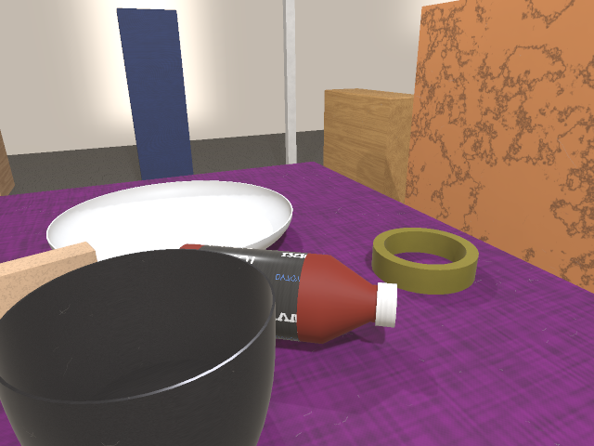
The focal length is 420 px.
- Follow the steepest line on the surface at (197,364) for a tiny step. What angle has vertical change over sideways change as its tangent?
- ~1 deg
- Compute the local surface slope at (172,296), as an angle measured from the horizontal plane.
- ~86 deg
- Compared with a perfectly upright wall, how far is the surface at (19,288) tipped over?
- ~0 deg
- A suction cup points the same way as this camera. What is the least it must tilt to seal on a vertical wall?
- ~21 deg
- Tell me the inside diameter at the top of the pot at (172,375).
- ~12.6 cm
